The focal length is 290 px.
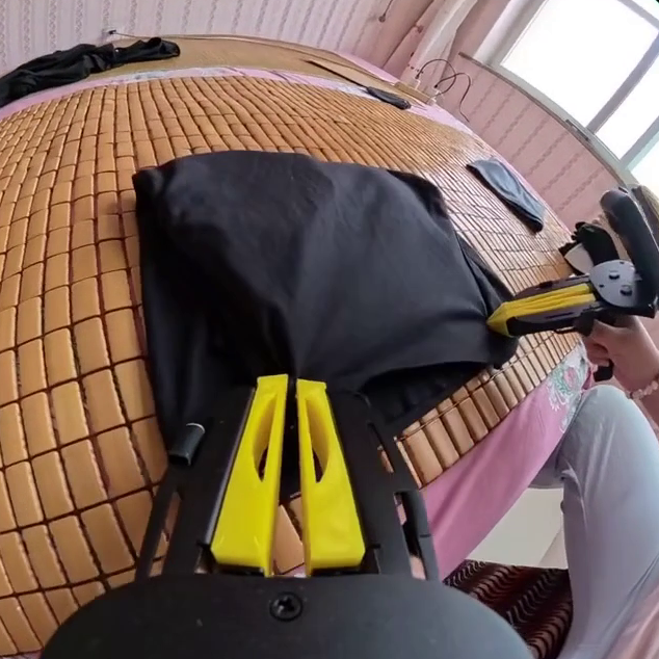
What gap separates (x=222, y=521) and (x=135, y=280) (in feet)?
0.722

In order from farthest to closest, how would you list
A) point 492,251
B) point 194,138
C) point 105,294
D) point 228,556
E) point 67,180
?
point 492,251
point 194,138
point 67,180
point 105,294
point 228,556

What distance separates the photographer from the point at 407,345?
0.852ft

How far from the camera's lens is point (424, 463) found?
21.8cm

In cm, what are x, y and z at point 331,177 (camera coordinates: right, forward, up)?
(0.5, 29.8, 16.4)

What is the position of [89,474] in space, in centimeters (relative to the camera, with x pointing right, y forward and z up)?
(-14.9, 12.8, -8.5)

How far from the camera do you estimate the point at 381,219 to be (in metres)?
0.300

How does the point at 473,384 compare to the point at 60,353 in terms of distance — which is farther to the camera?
the point at 473,384

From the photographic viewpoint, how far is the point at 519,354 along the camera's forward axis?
1.155 ft

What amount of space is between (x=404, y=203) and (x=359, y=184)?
61mm

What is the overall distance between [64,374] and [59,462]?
0.062 m

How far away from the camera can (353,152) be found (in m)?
0.488

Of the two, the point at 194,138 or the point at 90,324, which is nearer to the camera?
the point at 90,324

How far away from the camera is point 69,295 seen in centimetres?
17.9

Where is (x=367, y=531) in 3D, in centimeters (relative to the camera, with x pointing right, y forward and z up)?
(1.0, 6.0, -4.8)

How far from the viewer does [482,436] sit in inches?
10.15

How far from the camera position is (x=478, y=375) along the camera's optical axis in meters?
0.296

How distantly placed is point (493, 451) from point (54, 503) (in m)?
0.373

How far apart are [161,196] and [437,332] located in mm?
282

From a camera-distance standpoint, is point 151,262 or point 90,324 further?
point 151,262

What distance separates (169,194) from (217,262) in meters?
0.089

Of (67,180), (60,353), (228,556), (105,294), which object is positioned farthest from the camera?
(67,180)

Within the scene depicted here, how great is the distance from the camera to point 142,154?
1.003ft
